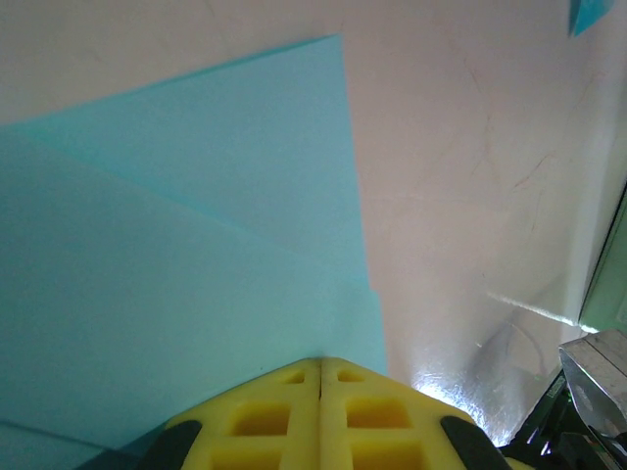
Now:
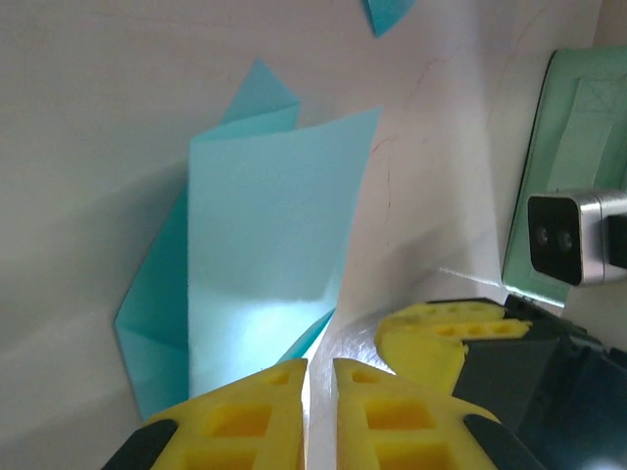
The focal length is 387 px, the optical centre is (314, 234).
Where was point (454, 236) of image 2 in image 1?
[563, 267]
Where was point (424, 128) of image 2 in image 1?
[573, 146]
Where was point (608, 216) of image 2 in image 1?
out of view
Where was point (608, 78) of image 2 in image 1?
out of view
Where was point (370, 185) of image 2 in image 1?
[527, 203]
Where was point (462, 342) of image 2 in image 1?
out of view
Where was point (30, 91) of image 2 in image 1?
[319, 33]
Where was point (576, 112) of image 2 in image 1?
out of view
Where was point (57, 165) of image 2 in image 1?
[318, 134]
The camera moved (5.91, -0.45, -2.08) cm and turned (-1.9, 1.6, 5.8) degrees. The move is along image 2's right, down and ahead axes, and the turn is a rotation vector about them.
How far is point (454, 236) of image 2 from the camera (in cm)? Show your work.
Match in image 1: (563, 267)
Lens distortion: small
Corrected for the turn = (563, 267) rotated by (1.9, -1.6, -5.8) degrees = (549, 229)
Parallax in x = 549 - 454 = 95 px
Pixels from centre = 549 - 314 = 235 px
Depth = (focal length * move right - pixels from centre * move ahead) / parallax = (387 * 5.91 - 235 * (-2.08)) / 95 = (2287.17 - (-488.8)) / 95 = 2775.97 / 95 = 29.2 cm
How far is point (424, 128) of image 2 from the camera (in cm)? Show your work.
Match in image 1: (573, 146)
Lens distortion: small
Corrected for the turn = (573, 146) rotated by (1.9, -1.6, -5.8) degrees = (549, 109)
Parallax in x = 549 - 424 = 125 px
Pixels from centre = 549 - 314 = 235 px
Depth = (focal length * move right - pixels from centre * move ahead) / parallax = (387 * 5.91 - 235 * (-2.08)) / 125 = (2287.17 - (-488.8)) / 125 = 2775.97 / 125 = 22.2 cm
